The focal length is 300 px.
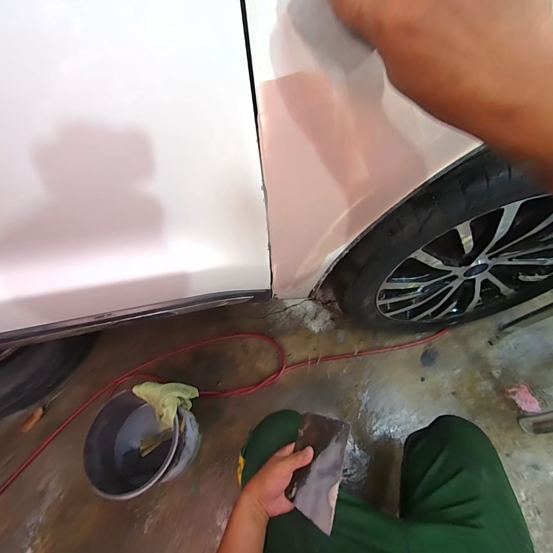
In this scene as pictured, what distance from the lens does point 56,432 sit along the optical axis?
98.7 centimetres

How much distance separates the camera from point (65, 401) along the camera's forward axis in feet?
3.43

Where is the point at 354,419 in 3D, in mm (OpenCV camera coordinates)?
(236, 435, 905)

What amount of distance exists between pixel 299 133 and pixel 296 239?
154 mm

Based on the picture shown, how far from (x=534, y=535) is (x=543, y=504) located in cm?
8.0

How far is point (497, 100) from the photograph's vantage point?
0.17 m

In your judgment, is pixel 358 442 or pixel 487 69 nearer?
pixel 487 69

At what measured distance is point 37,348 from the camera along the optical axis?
3.280ft

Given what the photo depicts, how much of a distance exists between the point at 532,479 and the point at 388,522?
61.8 centimetres

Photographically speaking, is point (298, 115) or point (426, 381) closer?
point (298, 115)

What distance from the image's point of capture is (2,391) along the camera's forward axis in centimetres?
97.3

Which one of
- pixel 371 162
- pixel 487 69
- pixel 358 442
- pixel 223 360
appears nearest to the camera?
pixel 487 69

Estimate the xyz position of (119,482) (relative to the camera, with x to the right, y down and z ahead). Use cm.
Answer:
(-42.9, 56.4, 81.4)

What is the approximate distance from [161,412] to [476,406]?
2.940 ft

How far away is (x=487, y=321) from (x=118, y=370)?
1320 millimetres

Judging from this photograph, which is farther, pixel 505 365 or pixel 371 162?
pixel 505 365

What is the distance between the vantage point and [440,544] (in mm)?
465

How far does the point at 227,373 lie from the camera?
1017 millimetres

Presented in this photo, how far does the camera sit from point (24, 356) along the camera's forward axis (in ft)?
3.26

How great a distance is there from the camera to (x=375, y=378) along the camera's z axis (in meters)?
0.95

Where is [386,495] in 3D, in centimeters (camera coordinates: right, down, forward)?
(30.3, 60.6, 82.4)

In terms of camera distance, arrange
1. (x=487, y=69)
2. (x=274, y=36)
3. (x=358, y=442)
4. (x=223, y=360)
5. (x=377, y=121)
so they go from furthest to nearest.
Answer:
(x=223, y=360) → (x=358, y=442) → (x=377, y=121) → (x=274, y=36) → (x=487, y=69)

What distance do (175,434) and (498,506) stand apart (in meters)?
0.64
